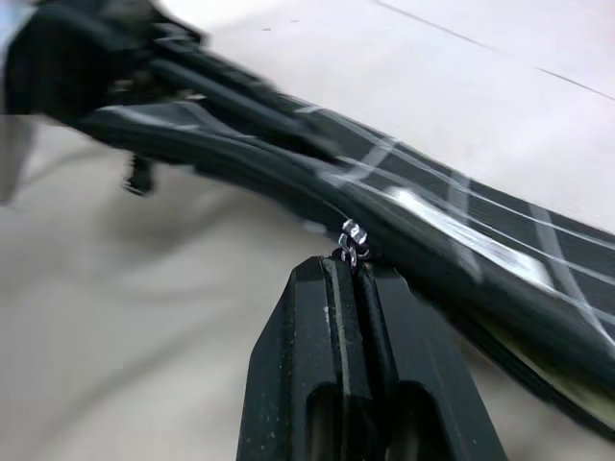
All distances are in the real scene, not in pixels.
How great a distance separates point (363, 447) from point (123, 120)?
10.3cm

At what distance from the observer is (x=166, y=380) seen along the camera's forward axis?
145mm

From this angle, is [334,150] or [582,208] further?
[582,208]

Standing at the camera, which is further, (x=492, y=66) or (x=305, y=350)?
(x=492, y=66)

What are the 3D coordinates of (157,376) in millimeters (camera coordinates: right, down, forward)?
(-56, 57, 146)

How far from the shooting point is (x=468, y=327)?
0.100m

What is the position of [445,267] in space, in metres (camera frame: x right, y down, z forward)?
(0.034, 0.009, 0.091)

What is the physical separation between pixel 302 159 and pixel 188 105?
6.2cm

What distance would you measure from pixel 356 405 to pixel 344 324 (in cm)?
1.4

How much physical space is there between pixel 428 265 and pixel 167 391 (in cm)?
10.9

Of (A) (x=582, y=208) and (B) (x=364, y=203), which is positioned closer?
(B) (x=364, y=203)

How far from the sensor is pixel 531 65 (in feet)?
0.844

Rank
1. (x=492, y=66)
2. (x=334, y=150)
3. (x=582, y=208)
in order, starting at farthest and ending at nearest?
(x=492, y=66) → (x=582, y=208) → (x=334, y=150)

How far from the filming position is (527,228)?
0.437ft

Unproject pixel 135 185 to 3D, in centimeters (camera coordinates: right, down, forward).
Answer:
(-7.5, -2.0, 16.9)

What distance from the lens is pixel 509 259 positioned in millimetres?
104

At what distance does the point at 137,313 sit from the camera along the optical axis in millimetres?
161

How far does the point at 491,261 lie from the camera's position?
9.8cm

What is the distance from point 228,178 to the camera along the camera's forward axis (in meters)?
0.112

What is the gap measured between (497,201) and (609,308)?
0.168 feet

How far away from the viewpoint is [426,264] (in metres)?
0.092

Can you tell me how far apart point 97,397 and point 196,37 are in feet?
0.497

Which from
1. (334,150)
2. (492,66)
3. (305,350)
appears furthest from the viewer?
(492,66)
